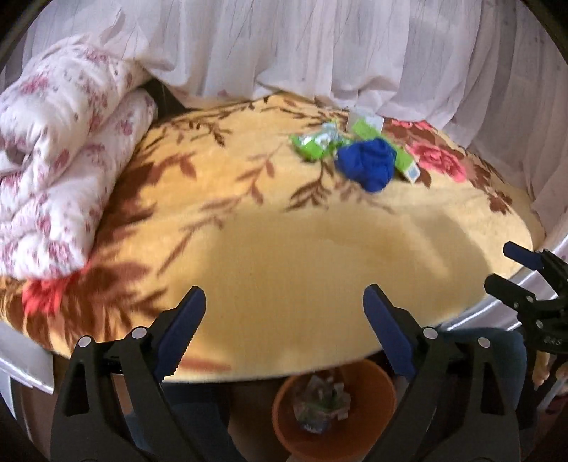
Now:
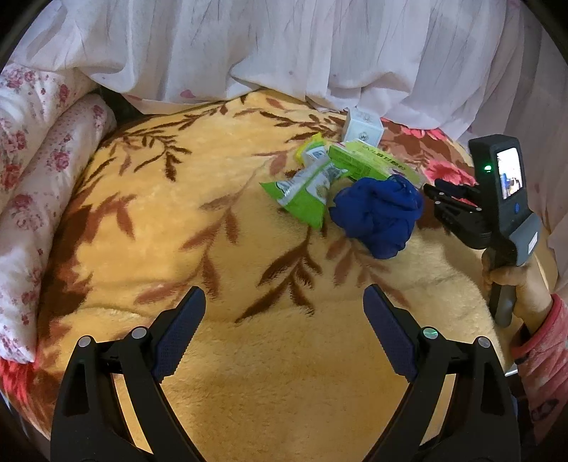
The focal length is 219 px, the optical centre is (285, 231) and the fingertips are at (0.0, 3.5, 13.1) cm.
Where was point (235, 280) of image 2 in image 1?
[274, 196]
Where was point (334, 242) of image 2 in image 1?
[339, 181]
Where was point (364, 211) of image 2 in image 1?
[356, 159]
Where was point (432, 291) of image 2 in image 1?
[413, 211]
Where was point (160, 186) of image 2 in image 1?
[215, 148]
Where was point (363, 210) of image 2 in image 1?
[356, 159]
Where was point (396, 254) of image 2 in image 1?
[383, 189]
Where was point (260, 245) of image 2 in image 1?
[290, 179]
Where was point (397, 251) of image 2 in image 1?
[382, 186]
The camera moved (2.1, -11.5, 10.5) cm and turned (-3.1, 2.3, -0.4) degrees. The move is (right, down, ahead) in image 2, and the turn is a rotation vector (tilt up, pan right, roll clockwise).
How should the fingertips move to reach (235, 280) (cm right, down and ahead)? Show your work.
Match in image 1: (274, 196)
Lens distortion: small
Without the rotation = (274, 196) rotated by (3.1, -2.3, 0.4) degrees = (265, 184)
Disparity in y = 184 - 280 = -96 px
Pixels from centre = 184 - 231 = -47 px
Depth = (focal length * move down - pixels from centre * move ahead) / disparity = (219 * (-11.5) - (-47) * 10.5) / (-96) = (-2518.5 - (-493.5)) / (-96) = -2025 / (-96) = 21.1 cm
Right of the camera ~ -5.0 cm
Down from the camera ~ 5.0 cm
Offset = (right, down, depth) - fingertips = (-5.0, 5.0, 21.1) - (0.0, 3.5, 13.1) = (-5.0, 1.5, 8.0) cm
Between the fingers? no
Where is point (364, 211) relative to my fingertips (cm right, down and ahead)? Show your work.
Match in image 1: (356, 159)
Lens distortion: too large to triangulate
Depth ~ 21.1 cm
Right of the camera ~ 8.0 cm
Down from the camera ~ -2.0 cm
Offset = (right, down, depth) - fingertips = (8.0, -2.0, 21.1) - (0.0, 3.5, 13.1) = (8.0, -5.5, 8.0) cm
Between the fingers? no
